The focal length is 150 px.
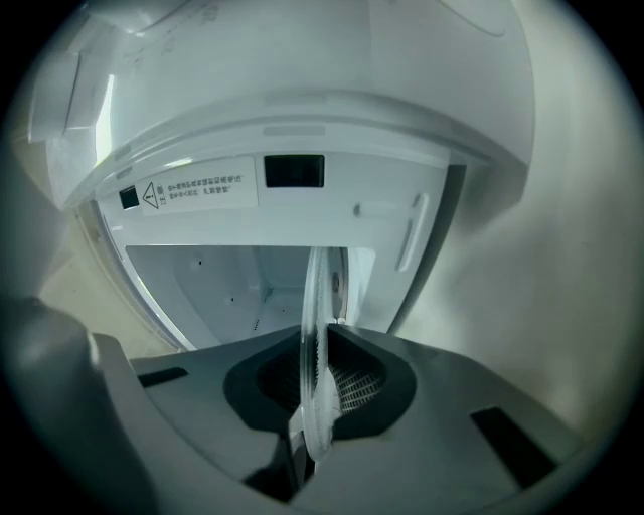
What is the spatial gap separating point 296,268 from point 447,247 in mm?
359

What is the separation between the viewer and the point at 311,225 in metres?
0.063

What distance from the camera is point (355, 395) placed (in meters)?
0.075

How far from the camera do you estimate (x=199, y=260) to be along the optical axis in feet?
0.587

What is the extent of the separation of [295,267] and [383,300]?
329 mm

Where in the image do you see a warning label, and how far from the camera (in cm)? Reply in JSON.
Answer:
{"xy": [196, 190], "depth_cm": 5.2}

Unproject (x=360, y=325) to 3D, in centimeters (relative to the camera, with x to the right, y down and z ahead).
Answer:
(2.7, 5.1, 10.3)

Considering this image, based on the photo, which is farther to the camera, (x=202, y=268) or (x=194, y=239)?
(x=202, y=268)

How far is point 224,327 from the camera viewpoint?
8.61 inches

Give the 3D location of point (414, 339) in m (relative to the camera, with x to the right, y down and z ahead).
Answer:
(0.075, 0.070, 0.105)

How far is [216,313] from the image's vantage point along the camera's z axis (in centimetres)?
20.6

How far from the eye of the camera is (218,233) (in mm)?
63

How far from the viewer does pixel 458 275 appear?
0.069 m

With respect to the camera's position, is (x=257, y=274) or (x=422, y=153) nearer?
(x=422, y=153)

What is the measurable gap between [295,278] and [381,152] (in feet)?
1.304

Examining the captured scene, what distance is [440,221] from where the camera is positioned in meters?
0.080

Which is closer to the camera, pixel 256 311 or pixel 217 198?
pixel 217 198

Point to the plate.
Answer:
[314, 293]

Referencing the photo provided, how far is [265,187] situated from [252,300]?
350 millimetres
